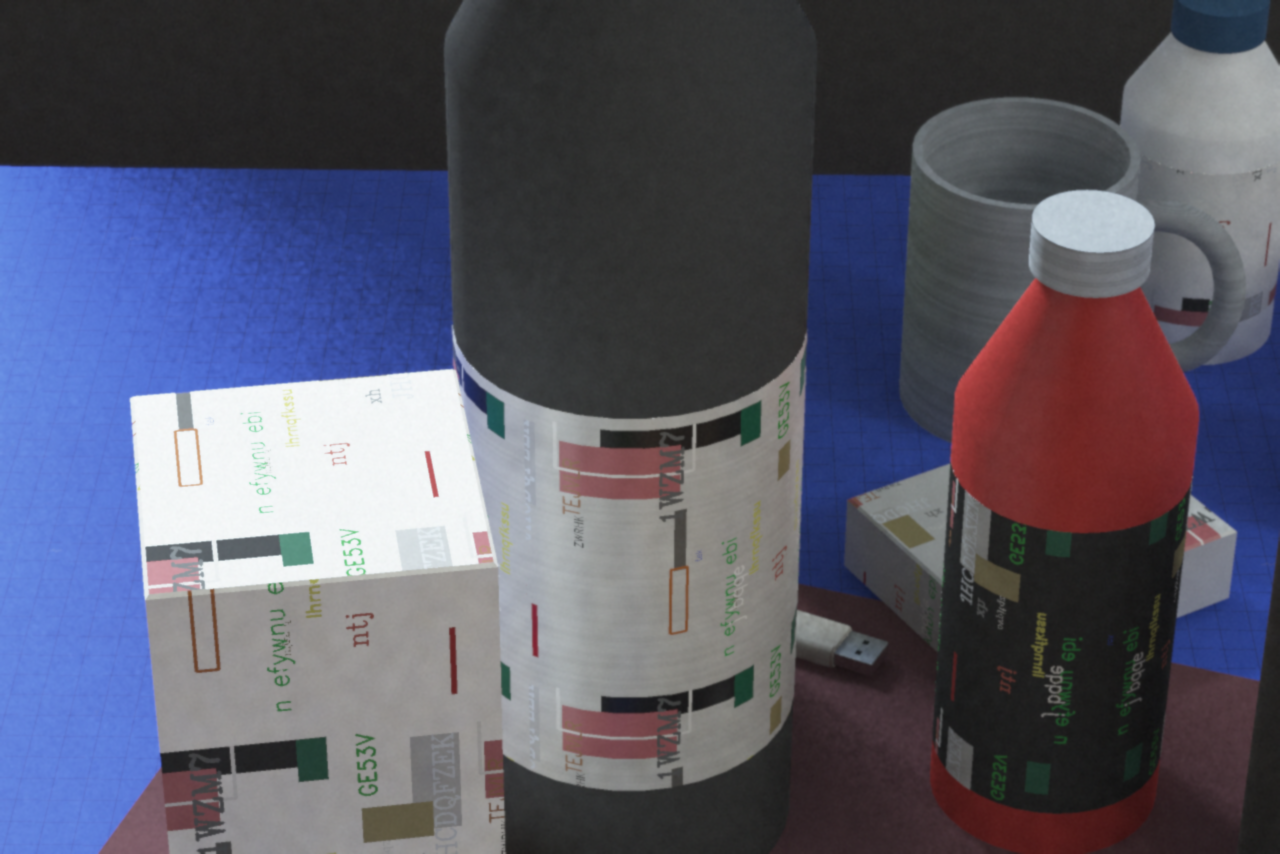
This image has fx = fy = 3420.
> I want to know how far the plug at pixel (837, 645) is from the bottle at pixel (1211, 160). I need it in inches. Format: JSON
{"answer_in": 8.5}
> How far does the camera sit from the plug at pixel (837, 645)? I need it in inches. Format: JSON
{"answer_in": 38.7}
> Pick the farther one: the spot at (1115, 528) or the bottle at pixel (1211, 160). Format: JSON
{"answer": "bottle at pixel (1211, 160)"}
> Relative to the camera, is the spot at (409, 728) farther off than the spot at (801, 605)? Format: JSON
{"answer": false}
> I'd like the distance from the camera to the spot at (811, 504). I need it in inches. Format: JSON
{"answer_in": 41.6}
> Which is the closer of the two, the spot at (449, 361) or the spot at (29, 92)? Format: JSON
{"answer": "spot at (449, 361)"}
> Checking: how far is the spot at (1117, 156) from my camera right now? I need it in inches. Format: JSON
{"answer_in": 42.2}
